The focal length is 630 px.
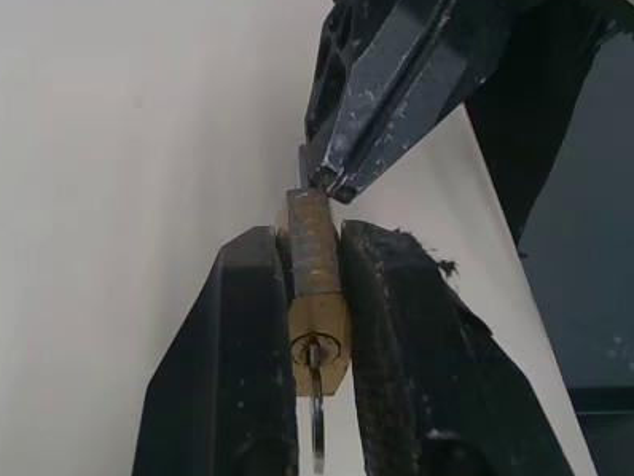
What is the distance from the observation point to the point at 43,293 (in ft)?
0.835

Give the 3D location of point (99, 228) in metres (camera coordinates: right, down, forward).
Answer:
(-0.100, -0.004, 0.284)

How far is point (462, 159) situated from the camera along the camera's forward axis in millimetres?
363

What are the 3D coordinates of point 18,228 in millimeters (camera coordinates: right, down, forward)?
(-136, -4, 276)

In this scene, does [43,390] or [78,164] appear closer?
[43,390]

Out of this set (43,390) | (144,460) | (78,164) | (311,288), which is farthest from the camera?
(78,164)

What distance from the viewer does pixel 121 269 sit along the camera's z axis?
0.270m

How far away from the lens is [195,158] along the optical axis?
0.328 meters

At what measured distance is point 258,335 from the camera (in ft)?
0.237

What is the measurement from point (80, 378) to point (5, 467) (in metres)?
0.039

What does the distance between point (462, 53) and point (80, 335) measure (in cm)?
18.8

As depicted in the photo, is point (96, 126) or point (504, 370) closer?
point (504, 370)

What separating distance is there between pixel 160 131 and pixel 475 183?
0.175 meters

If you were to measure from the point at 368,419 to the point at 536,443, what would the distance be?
2.1 centimetres

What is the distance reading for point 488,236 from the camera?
32.9 cm

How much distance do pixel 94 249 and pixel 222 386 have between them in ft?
0.749

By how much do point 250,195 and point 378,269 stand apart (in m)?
0.240

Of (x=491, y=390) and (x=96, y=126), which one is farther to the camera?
(x=96, y=126)

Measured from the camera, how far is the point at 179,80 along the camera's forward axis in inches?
14.84

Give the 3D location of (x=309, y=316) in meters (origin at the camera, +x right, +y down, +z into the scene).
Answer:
(-0.001, 0.011, 0.088)

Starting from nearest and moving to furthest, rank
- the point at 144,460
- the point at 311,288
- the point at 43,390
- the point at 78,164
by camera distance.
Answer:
the point at 144,460, the point at 311,288, the point at 43,390, the point at 78,164

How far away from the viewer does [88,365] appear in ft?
0.777

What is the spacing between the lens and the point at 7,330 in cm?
24.1
